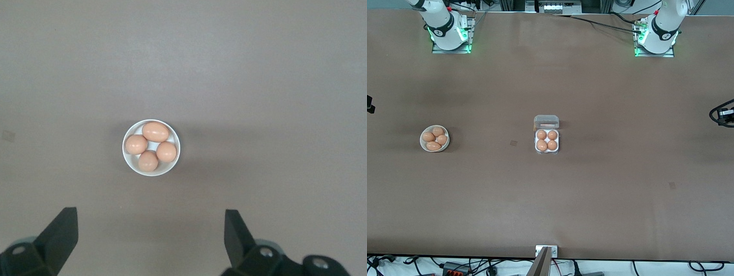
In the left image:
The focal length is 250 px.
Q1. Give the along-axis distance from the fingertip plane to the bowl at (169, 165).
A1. Approximately 0.355 metres

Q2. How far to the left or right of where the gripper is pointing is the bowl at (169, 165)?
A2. 0.014 metres to the right

